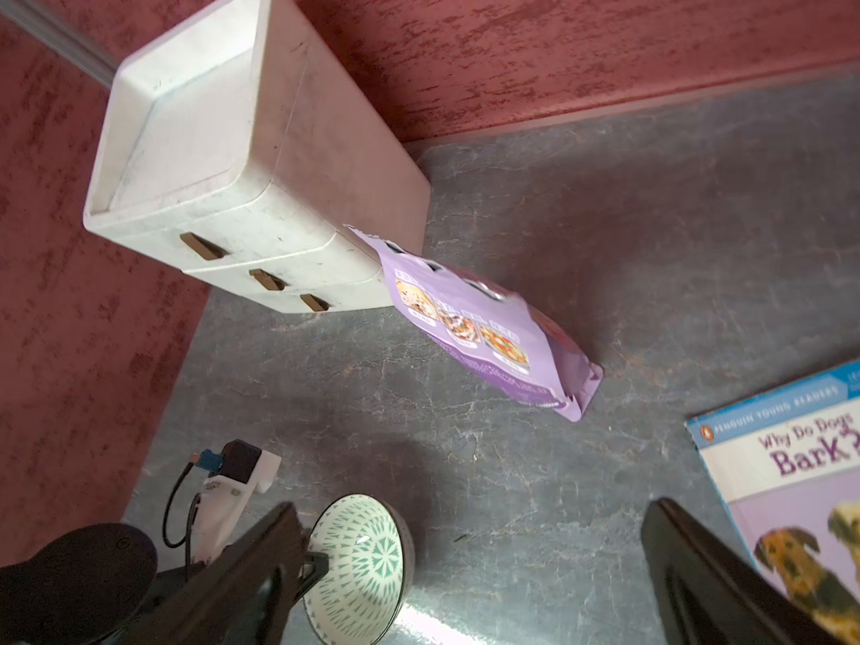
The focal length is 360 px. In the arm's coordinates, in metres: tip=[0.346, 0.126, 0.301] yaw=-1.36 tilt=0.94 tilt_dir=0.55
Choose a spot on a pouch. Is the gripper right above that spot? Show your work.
Pouch: pixel (489, 335)
Going straight down, the gripper lands at: (599, 494)
Error right in the image ≈ -0.044 m
Error up in the image ≈ 0.098 m
Image right, in the arm's axes = (cos(yaw), sin(yaw)) = (cos(-1.36), sin(-1.36)) = (0.209, -0.978)
Image up, in the arm's axes = (-sin(yaw), cos(yaw)) = (0.978, 0.209)
Move = error right · image right + error up · image up = -0.044 · (0.209, -0.978) + 0.098 · (0.978, 0.209) = (0.087, 0.064) m
Target = tip + move = (0.346, 0.126) + (0.087, 0.064) = (0.433, 0.190) m
Length of the move = √(0.087² + 0.064²) = 0.108 m
Lined up (within 0.02 m)? 0.108 ≥ 0.02, so no
